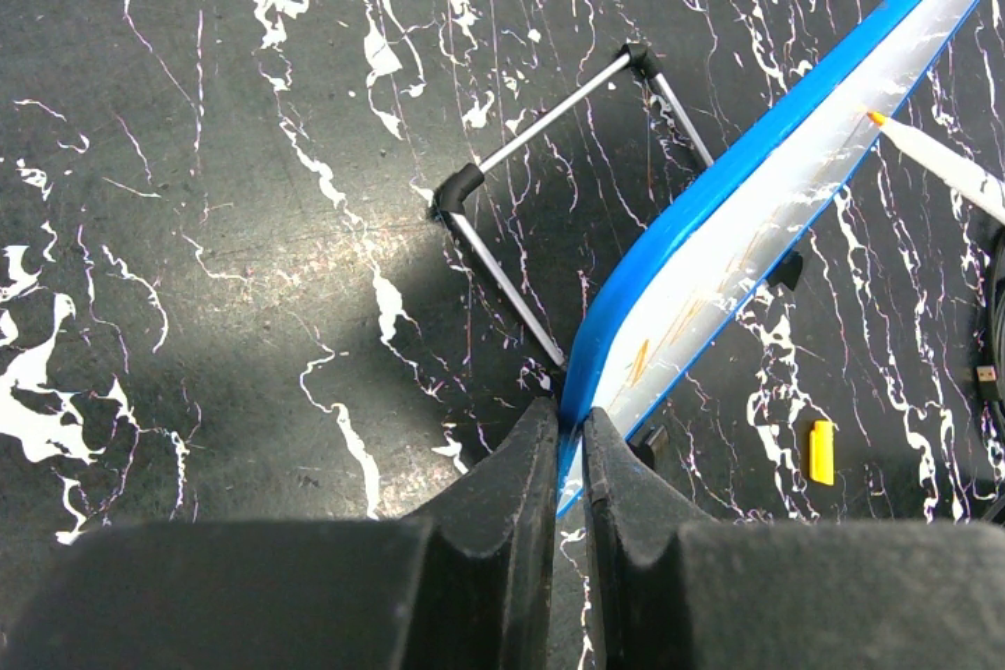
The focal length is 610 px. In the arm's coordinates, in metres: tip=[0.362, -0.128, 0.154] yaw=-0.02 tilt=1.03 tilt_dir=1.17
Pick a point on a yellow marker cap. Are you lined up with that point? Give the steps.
Yellow marker cap: pixel (825, 429)
Where the gripper would land if lowered vertically: (409, 391)
Offset right in the picture ≈ 0.275 m
Offset up in the picture ≈ -0.030 m
Picture right, in the arm's axes = (cos(yaw), sin(yaw)) = (cos(-0.02), sin(-0.02)) = (1.000, -0.020)
Picture up, in the arm's axes = (-sin(yaw), cos(yaw)) = (0.020, 1.000)
Move = offset right · picture right + offset up · picture up = 0.275 · (1.000, -0.020) + (-0.030) · (0.020, 1.000) = (0.274, -0.035) m
Target = tip + move = (0.362, -0.128) + (0.274, -0.035) = (0.636, -0.163) m
Distance to move = √(0.274² + (-0.035)²) = 0.276 m
Lined up (within 0.02 m)? 0.276 ≥ 0.02, so no
